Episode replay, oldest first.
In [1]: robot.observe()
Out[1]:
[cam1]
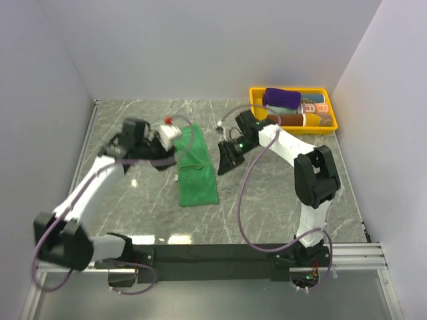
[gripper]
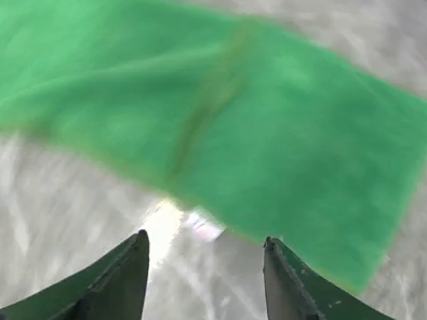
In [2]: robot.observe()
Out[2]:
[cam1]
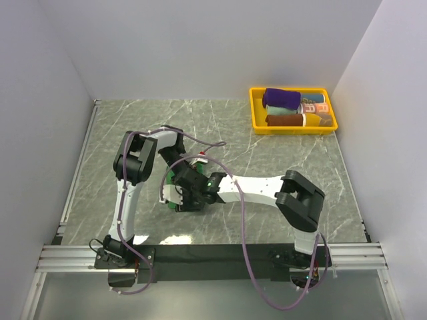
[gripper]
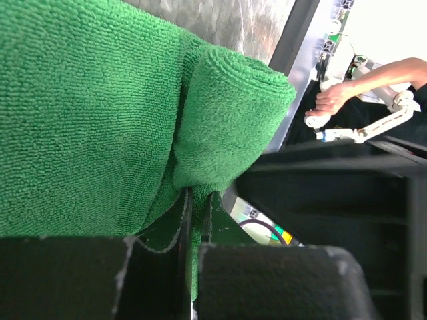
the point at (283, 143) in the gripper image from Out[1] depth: 31 cm
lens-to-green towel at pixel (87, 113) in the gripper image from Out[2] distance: 8 cm
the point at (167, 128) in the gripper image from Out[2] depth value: 12 cm
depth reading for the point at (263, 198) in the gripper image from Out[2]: 13 cm
